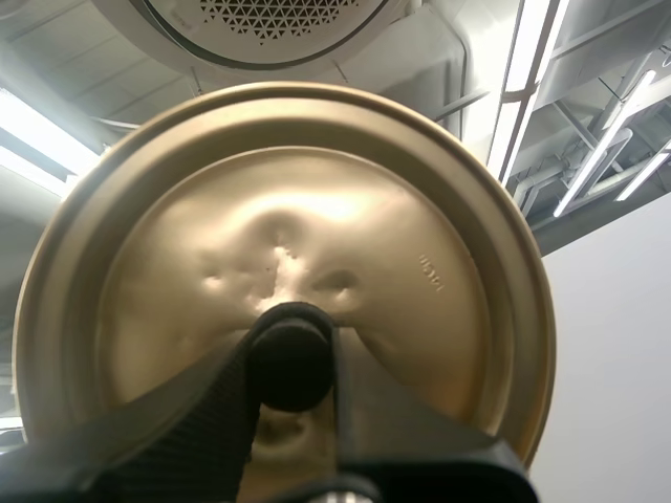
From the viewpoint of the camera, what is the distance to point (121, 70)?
205.6 cm

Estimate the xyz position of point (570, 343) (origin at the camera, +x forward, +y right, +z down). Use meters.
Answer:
(0.426, 0.240, 0.098)

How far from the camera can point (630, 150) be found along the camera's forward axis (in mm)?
4856

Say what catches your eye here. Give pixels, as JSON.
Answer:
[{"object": "lid", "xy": [419, 241]}]

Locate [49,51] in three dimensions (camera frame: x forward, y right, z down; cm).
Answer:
(186.6, -135.5, -91.8)

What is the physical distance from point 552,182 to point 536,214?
1.904 ft

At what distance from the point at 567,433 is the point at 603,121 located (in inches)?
180.68

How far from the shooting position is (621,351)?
412mm

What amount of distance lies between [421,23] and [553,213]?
14.566 ft

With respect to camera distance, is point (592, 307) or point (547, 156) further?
point (547, 156)

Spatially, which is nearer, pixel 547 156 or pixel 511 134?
pixel 511 134

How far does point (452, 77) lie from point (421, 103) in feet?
0.77

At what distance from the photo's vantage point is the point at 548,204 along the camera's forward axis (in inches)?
223.56

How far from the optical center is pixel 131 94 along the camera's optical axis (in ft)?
7.20

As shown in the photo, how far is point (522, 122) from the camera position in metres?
2.64

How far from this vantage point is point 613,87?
3602 mm

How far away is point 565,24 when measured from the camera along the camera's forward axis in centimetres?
220.6

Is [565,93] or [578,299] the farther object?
[565,93]
